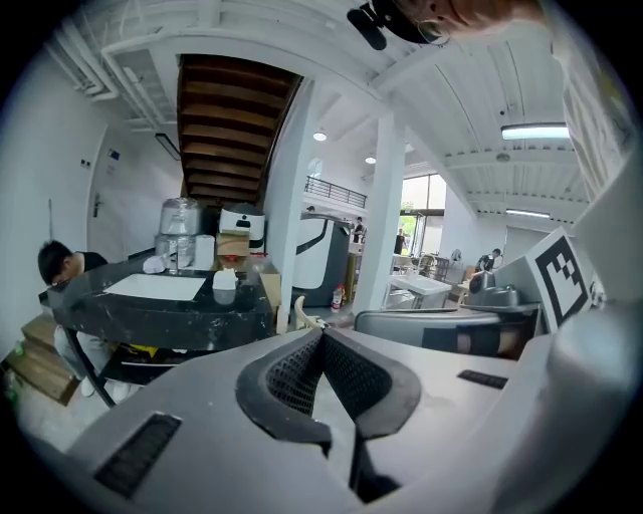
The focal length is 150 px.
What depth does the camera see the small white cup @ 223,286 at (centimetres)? Its depth is about 59.0 centimetres.
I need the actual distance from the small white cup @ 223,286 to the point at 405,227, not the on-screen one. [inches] ~290.9 inches
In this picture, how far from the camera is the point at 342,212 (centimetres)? Its depth is about 674.2 centimetres.
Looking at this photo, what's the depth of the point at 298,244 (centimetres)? Roughly 155.8 centimetres from the viewpoint.
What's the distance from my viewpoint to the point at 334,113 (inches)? Looks like 161.4 inches.
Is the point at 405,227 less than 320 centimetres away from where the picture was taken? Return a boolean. false
